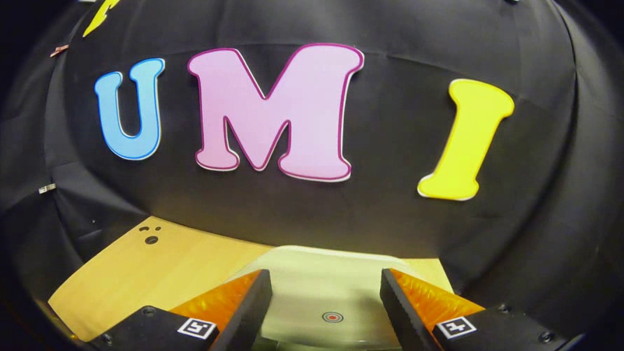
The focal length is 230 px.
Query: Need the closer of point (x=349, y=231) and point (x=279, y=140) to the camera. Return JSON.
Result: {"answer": "point (x=279, y=140)"}
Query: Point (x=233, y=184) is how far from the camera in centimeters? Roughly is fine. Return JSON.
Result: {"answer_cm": 52}
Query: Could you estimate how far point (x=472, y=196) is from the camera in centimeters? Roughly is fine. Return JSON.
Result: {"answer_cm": 42}
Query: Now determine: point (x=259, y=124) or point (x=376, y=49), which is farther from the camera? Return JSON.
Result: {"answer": "point (x=259, y=124)"}
